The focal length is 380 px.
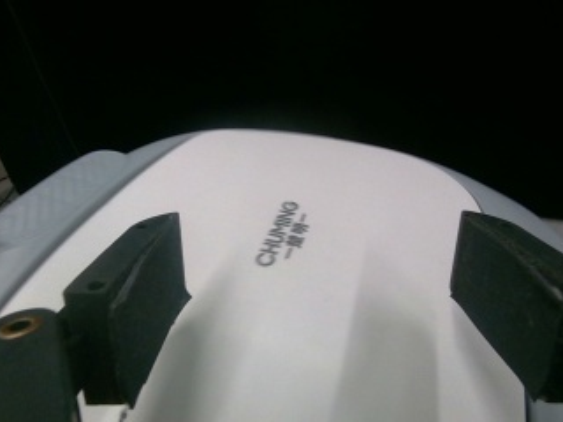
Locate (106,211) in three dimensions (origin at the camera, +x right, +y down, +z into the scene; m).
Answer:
(-0.071, 0.000, 0.154)

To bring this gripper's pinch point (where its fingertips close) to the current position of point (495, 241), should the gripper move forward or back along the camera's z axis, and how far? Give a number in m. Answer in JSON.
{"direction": "back", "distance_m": 0.029}

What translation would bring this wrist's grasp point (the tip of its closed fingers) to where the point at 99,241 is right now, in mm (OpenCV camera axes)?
(-78, 4, 29)

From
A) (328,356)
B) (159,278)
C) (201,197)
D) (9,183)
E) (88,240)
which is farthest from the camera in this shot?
(9,183)

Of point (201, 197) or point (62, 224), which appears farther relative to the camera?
point (201, 197)

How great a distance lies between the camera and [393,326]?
12.3 cm

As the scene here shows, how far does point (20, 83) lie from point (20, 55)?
9.4 cm

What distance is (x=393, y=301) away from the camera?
13.0 cm

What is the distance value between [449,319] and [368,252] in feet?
0.125

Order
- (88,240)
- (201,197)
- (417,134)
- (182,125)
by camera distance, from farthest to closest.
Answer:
1. (182,125)
2. (417,134)
3. (201,197)
4. (88,240)

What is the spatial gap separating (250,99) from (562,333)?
1.173 meters

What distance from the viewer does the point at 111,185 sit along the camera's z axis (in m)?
0.165

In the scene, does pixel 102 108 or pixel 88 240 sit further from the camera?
pixel 102 108

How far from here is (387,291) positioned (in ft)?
0.439

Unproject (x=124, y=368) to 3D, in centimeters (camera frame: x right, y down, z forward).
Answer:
(-2.9, 2.9, 6.9)

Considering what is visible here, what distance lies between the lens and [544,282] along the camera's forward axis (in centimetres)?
7.1

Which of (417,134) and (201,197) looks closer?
(201,197)

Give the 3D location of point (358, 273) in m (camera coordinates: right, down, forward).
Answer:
(0.028, 0.023, 0.139)

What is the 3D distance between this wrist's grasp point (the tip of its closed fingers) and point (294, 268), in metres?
0.029

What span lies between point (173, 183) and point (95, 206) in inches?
1.36

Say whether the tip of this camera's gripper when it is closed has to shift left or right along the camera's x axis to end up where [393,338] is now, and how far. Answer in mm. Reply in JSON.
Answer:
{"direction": "right", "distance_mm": 25}

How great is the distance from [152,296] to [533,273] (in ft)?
0.252

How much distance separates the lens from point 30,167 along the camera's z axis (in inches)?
58.31

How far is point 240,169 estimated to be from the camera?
0.618ft

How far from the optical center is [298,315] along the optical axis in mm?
124

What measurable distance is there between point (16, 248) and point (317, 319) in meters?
0.106

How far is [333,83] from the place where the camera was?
3.468 feet
